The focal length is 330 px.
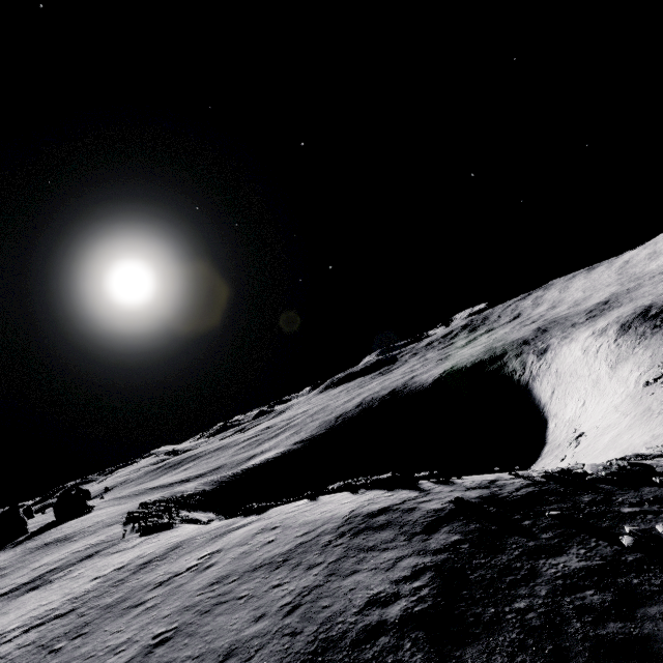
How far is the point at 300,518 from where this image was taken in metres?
17.5

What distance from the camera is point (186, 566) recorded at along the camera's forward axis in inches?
674

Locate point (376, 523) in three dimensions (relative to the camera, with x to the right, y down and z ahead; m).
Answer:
(1.96, 8.35, 14.40)

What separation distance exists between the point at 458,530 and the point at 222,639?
28.7 ft

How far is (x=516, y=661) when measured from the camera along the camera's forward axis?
23.8 ft

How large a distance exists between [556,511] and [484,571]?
15.7 feet

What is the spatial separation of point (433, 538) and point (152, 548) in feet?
69.9

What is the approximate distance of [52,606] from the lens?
64.3 feet

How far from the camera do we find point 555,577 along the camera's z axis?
9445 mm

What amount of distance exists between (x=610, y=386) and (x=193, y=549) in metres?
62.8

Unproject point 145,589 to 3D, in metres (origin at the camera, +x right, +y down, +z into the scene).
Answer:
(-9.09, 12.63, 16.20)

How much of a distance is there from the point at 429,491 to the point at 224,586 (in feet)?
33.4

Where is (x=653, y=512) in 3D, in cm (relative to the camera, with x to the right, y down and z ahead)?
(1152, 648, 1188)

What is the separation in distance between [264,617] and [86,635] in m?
9.47

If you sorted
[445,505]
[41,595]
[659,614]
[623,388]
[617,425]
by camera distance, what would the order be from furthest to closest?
[623,388], [617,425], [41,595], [445,505], [659,614]

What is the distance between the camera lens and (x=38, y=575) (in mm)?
30031

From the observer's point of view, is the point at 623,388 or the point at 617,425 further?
the point at 623,388

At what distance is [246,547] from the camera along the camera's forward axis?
16359mm

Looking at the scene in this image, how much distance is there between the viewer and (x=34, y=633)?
16.5 metres

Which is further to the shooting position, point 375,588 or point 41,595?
point 41,595

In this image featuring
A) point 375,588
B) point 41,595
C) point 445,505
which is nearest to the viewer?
point 375,588

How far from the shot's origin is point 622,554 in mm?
9883
